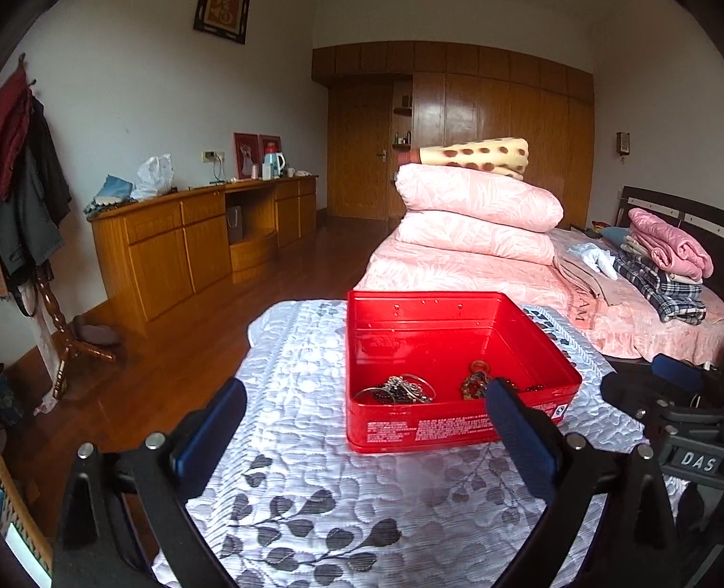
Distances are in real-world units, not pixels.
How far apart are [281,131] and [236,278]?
1.951 meters

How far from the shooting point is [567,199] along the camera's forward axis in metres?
2.798

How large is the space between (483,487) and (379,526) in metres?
0.099

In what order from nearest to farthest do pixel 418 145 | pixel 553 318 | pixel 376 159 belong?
1. pixel 553 318
2. pixel 418 145
3. pixel 376 159

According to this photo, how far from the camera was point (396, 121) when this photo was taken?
3.306 metres

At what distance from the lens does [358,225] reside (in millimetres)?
3680

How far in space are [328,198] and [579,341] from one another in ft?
13.676

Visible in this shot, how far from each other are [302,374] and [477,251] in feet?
2.926

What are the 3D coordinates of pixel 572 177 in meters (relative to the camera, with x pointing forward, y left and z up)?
(2.666, -2.571, 1.460)

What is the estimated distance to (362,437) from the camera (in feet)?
0.764

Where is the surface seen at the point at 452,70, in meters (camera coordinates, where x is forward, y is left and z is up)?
(2.613, -1.072, 2.714)

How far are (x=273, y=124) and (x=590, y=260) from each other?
306.3 cm

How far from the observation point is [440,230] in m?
1.039

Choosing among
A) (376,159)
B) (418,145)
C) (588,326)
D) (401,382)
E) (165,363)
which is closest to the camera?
(401,382)

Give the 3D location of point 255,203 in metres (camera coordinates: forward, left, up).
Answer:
(2.236, 0.892, 0.755)

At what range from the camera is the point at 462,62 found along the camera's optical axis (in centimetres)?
252.6

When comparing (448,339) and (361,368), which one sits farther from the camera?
(448,339)

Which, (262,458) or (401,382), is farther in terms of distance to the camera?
(401,382)

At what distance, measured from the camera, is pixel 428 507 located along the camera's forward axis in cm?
18.8

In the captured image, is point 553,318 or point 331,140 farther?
point 331,140

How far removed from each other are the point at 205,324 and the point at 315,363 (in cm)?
129.3

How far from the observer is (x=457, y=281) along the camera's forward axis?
871mm

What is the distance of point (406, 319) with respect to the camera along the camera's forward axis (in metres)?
0.442
